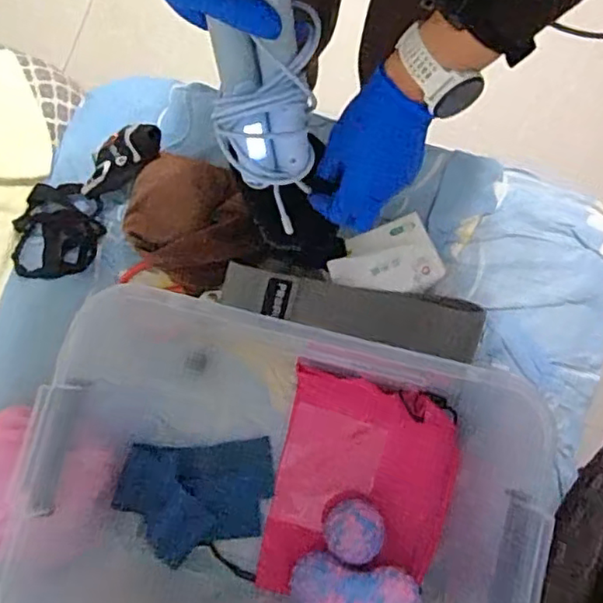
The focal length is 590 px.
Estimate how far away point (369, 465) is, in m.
0.690
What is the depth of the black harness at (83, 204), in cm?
80.2
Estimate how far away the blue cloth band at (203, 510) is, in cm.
73.9
